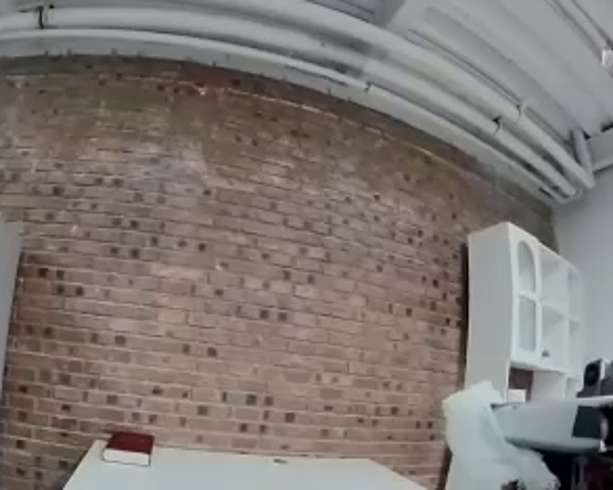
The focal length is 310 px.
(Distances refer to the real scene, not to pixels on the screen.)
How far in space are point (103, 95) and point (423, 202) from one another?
1.73 metres

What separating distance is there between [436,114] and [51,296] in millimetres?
2246

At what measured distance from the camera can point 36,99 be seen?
1156 mm

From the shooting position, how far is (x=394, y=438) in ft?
4.63

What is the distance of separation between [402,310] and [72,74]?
1985 millimetres

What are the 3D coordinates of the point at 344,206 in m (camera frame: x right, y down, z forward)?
(0.181, -0.186, 1.645)

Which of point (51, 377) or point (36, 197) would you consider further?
point (36, 197)

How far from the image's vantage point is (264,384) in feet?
3.91

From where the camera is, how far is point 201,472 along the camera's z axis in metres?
0.79

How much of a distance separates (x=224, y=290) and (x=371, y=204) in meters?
0.90

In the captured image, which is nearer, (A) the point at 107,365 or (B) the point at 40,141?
(A) the point at 107,365

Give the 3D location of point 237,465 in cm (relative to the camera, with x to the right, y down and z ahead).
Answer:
(-19.7, 76.8, 91.8)

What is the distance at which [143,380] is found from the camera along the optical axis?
0.98m

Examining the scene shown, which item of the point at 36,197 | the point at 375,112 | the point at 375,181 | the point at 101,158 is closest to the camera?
the point at 36,197

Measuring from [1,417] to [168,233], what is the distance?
39.89 inches

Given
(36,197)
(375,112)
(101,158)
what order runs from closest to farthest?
(36,197) < (101,158) < (375,112)

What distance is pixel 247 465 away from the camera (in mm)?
943

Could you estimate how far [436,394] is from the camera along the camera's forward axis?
5.268 ft

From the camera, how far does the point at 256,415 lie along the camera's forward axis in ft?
3.72

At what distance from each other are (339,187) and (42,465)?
5.994 ft

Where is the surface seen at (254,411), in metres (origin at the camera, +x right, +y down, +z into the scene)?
(-0.177, 0.653, 1.136)

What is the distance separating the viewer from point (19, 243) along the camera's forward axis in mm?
856

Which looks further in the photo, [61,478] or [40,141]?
[40,141]
